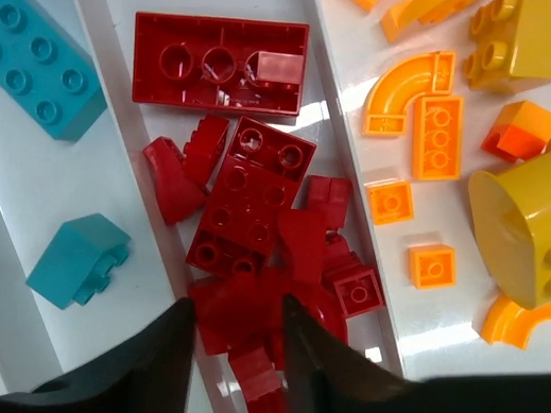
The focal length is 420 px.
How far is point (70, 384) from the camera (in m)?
0.074
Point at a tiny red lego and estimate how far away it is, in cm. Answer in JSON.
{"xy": [181, 196], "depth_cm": 17.0}
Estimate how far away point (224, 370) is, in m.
0.203
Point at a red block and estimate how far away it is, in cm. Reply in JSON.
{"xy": [197, 62], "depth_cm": 15.5}
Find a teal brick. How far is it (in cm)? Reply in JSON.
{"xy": [3, 30], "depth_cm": 15.8}
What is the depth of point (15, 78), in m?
0.162
